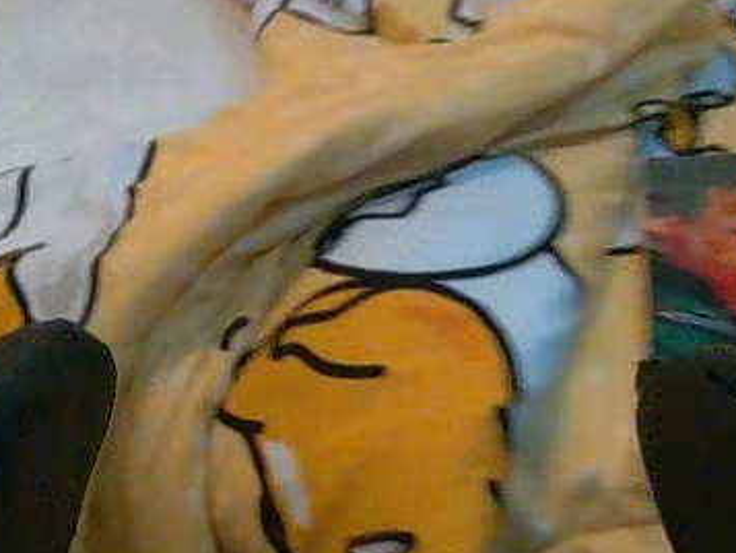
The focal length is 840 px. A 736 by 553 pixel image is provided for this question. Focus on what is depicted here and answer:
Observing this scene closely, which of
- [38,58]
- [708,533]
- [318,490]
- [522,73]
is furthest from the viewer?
[38,58]

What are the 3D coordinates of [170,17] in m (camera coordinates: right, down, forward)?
(-0.158, -0.206, 0.674)

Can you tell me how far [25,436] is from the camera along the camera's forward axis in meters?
0.074

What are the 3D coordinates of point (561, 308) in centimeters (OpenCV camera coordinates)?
(7.4, 1.3, 33.1)

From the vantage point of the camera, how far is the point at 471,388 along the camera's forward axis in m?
0.299

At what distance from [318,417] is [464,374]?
0.186 ft

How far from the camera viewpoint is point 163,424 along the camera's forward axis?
1.106 ft

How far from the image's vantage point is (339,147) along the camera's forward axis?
14.13 inches

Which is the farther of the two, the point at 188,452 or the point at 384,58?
the point at 384,58

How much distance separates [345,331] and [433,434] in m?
0.059

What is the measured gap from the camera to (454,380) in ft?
0.991

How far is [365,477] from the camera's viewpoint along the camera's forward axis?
29.3 cm

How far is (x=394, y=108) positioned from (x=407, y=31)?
158 mm

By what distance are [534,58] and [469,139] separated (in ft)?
0.172

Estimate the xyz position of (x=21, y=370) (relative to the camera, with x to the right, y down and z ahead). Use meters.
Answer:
(-0.034, 0.009, 0.081)

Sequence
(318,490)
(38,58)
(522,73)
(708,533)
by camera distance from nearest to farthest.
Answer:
(708,533) → (318,490) → (522,73) → (38,58)

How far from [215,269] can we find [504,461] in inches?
5.64

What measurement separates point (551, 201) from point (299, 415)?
0.481 ft

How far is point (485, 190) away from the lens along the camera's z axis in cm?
37.8

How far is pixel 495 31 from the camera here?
17.00 inches

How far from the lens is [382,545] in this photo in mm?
281

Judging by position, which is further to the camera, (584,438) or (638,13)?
(638,13)

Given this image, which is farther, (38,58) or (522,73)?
(38,58)
